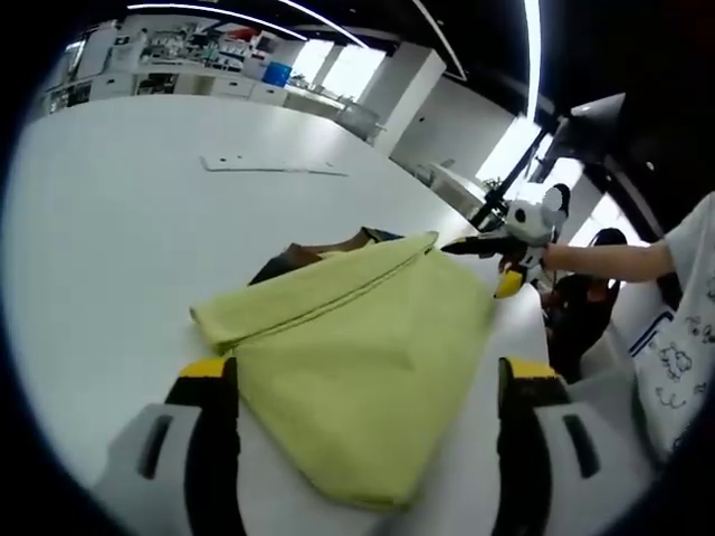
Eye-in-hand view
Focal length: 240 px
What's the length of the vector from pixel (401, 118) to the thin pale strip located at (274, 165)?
4338mm
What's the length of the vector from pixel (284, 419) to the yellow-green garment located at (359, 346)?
80mm
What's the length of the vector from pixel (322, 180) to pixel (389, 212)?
134mm
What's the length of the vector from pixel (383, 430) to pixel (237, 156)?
392mm
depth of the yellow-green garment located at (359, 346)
169mm
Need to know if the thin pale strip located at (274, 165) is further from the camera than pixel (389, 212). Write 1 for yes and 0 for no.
0
